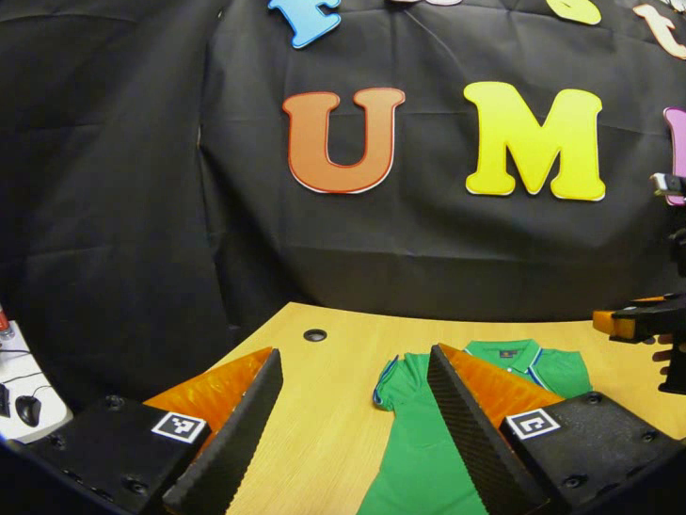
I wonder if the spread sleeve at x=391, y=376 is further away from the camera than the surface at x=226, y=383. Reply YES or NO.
YES

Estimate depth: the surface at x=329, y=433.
360 mm

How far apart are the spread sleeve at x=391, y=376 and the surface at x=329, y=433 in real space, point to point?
177 mm

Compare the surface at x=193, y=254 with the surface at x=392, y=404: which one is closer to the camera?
the surface at x=392, y=404

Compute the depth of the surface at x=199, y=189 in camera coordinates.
748 mm

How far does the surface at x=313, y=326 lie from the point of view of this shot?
680 mm

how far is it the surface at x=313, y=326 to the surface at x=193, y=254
403 mm

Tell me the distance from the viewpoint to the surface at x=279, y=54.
657 mm

